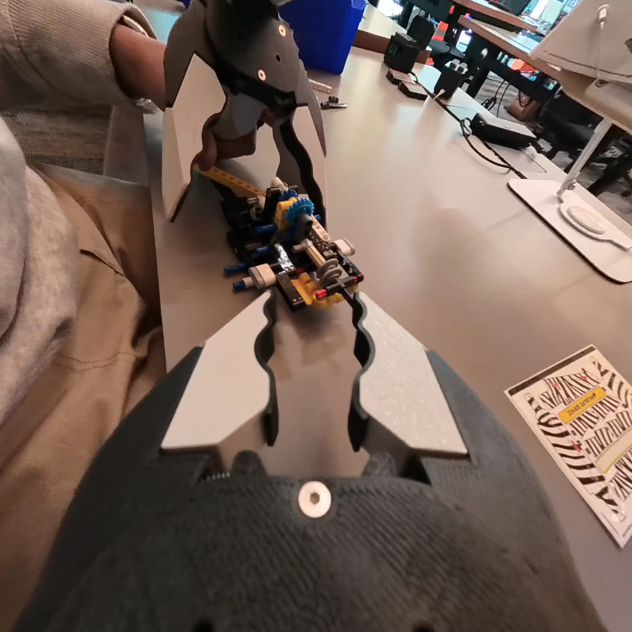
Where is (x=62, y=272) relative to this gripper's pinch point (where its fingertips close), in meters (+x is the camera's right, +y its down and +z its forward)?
(-0.150, -0.011, 0.005)

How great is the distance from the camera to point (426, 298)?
248 mm

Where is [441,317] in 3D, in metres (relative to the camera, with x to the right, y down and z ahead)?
(0.114, 0.001, 0.239)

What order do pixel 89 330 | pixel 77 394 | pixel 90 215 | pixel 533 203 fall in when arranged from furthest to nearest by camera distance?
1. pixel 533 203
2. pixel 90 215
3. pixel 89 330
4. pixel 77 394

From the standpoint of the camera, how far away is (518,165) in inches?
20.01

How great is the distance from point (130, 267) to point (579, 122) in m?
2.191

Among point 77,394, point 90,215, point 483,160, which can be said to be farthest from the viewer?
point 483,160

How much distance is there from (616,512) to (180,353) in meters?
0.307

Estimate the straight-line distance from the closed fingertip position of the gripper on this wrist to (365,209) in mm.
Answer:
192

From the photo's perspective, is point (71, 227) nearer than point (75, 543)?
No

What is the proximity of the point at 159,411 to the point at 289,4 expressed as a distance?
0.639 meters

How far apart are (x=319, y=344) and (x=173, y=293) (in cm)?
10.9

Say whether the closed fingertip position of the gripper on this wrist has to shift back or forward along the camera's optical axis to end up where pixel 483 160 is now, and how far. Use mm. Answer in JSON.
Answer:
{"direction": "forward", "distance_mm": 322}

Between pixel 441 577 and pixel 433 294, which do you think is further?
pixel 433 294

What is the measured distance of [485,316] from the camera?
0.834 ft

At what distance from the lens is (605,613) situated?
0.480ft

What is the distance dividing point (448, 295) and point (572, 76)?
0.355 metres

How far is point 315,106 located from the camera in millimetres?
224

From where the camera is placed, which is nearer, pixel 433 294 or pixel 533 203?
pixel 433 294

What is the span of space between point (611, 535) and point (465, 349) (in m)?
0.140

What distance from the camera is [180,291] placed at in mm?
189

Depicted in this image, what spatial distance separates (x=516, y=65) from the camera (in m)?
1.738

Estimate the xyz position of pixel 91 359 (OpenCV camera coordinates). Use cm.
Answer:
(-14.3, 2.8, 16.8)

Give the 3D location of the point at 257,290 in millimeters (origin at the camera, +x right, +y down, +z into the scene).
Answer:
(-46, -20, 206)

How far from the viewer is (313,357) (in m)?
0.187

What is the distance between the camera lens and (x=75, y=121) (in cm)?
137.2

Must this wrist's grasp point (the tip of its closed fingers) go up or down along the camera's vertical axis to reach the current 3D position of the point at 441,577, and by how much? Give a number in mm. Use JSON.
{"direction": "down", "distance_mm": 55}
